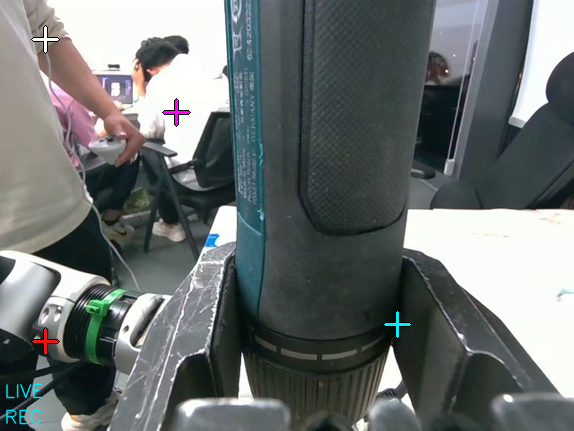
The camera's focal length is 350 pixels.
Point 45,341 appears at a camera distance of 25 cm.
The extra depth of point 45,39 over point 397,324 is 61 cm.
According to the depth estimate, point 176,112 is 150 cm from the camera.
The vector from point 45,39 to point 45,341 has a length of 69 cm.
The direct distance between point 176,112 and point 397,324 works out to 156 cm.
